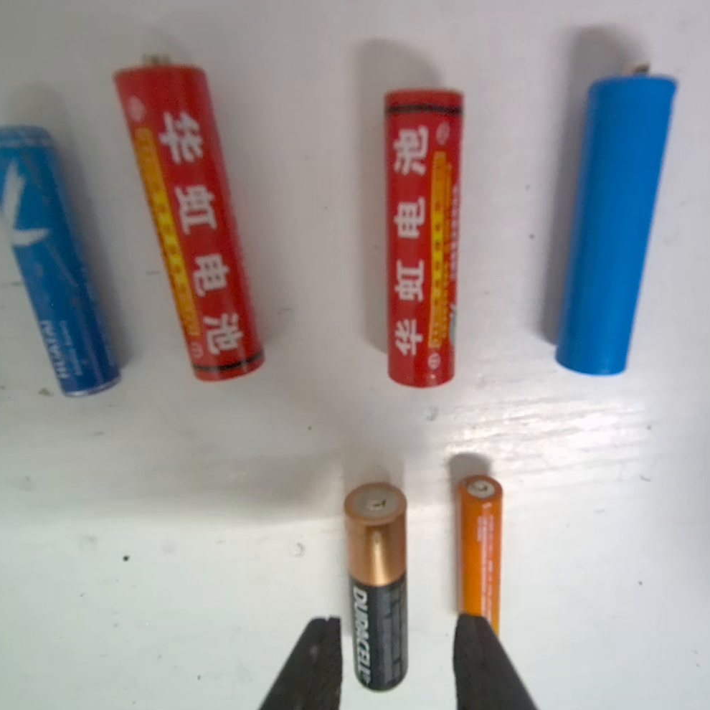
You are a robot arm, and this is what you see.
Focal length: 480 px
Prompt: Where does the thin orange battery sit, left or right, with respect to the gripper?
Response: right

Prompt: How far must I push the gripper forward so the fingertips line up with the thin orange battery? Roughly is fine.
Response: 2 cm

